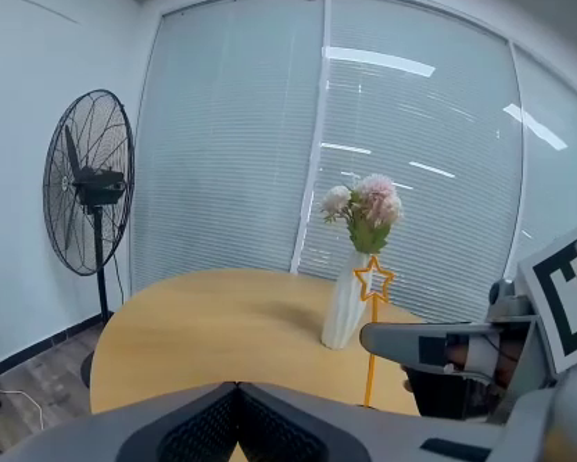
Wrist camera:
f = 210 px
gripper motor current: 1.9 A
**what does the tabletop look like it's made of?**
light wood or wood laminate

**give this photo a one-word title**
office

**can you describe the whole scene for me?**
a rounded, light wood-coloured table stands in a room with glass panels and closed blinds behind it. on it is a white vase of pink and white flowers, with an orange star-topped stick in front, and a black standing fan is off to the left. parts of grippers show along the bottom and right of the view.

**If I drew a straight line from the surface at column 233, row 250 to the surface at column 329, row 157, how long would it be (cm)?**
Straight line: 66.0 cm.

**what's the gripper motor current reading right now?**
the gripper motor current is 1.9 A.

